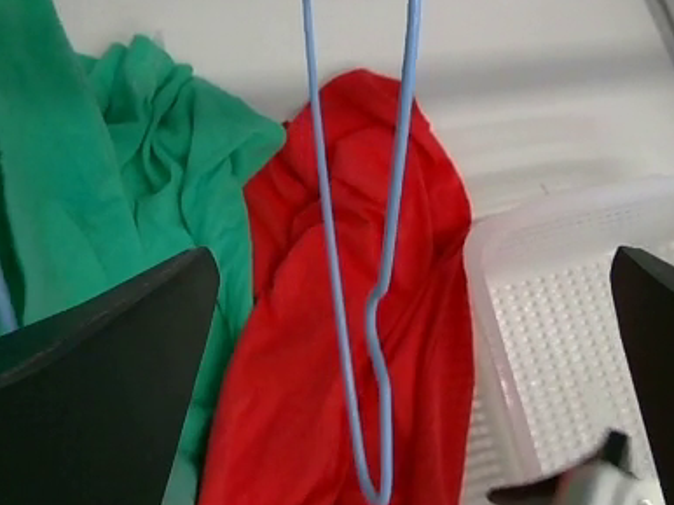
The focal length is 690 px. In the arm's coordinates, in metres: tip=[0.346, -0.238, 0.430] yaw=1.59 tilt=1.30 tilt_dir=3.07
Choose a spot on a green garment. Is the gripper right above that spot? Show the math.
Green garment: at (95, 131)
Going straight down, the gripper lands at: (245, 404)
Error right in the picture ≈ -0.114 m
Error up in the picture ≈ 0.151 m
Picture right, in the arm's axes = (cos(yaw), sin(yaw)) = (cos(1.59), sin(1.59)) = (-0.019, 1.000)
Picture up, in the arm's axes = (-sin(yaw), cos(yaw)) = (-1.000, -0.019)
Move = error right · picture right + error up · picture up = -0.114 · (-0.019, 1.000) + 0.151 · (-1.000, -0.019) = (-0.149, -0.117) m
Target = tip + move = (0.346, -0.238) + (-0.149, -0.117) = (0.197, -0.355) m
Length of the move = √((-0.149)² + (-0.117)²) = 0.189 m
Lined up (within 0.02 m)? 0.189 ≥ 0.02, so no
